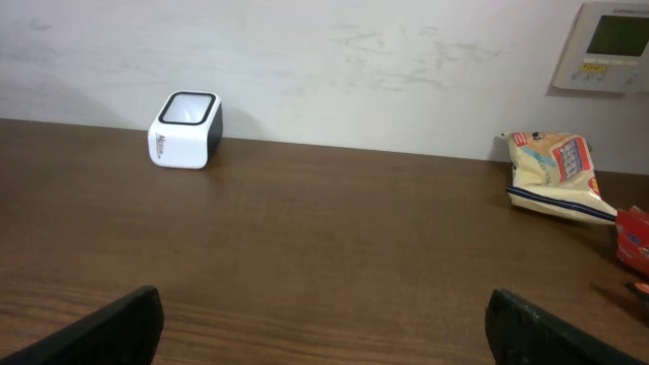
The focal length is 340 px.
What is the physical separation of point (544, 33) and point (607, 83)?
13.0 cm

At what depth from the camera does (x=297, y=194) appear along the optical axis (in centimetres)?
47.2

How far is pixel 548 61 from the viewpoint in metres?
0.520

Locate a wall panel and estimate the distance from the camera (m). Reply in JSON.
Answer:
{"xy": [615, 48], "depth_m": 0.493}

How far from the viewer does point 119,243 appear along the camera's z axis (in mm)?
362

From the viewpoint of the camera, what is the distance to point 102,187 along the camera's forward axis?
45.9 centimetres

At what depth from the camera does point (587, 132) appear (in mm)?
567

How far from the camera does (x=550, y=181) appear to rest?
0.473 metres

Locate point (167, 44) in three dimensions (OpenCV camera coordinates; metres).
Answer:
(-0.267, -0.234, 0.566)

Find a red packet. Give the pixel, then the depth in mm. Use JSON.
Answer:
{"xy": [639, 240], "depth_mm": 351}

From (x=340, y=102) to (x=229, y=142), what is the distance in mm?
216

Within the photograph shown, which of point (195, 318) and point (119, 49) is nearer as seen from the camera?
point (195, 318)

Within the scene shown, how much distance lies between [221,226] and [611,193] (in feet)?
1.923

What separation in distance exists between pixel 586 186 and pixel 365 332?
0.341m

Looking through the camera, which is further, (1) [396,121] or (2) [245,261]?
(1) [396,121]

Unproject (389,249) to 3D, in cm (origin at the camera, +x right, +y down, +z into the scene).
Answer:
(7.3, 7.6, 38.0)

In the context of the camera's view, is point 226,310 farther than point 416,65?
No

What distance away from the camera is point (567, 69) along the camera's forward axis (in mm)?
516

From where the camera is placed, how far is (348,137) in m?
0.616

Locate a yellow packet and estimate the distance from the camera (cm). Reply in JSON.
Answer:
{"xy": [554, 174], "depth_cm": 48.0}
